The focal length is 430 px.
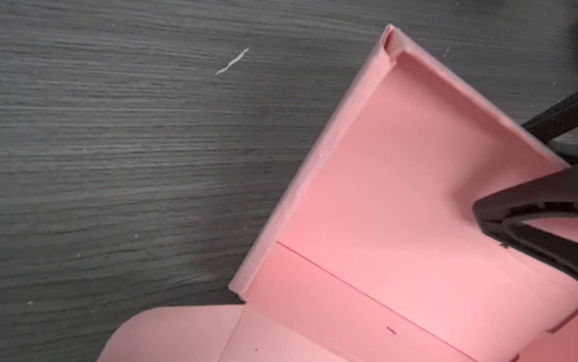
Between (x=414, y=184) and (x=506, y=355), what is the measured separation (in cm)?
10.1

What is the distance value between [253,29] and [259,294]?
13.3cm

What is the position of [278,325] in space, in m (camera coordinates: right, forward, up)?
(-0.004, 0.187, -0.060)

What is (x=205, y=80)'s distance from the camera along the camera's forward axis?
22.2 cm

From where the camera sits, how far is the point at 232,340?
180 millimetres

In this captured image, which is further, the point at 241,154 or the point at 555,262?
the point at 241,154

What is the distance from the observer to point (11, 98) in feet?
0.632

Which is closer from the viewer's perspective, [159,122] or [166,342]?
[166,342]

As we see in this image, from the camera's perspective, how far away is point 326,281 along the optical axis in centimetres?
19.1

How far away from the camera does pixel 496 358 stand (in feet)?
0.643

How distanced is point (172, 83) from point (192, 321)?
10.3cm

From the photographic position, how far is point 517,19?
0.317 m

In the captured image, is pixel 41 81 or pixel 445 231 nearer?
pixel 445 231

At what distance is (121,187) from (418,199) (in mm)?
124

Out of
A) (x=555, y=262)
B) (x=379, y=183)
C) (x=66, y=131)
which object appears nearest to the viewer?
(x=555, y=262)

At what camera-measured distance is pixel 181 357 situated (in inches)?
6.81

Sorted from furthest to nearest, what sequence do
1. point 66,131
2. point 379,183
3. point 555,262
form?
point 66,131
point 379,183
point 555,262

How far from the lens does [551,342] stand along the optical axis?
0.179m

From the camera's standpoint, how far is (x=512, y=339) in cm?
19.0

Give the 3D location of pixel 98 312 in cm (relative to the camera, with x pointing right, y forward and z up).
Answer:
(-7.2, 17.3, -4.8)

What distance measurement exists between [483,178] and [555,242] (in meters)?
0.034

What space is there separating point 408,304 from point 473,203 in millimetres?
56

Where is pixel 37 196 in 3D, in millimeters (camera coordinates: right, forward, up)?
(-96, 182, -7)
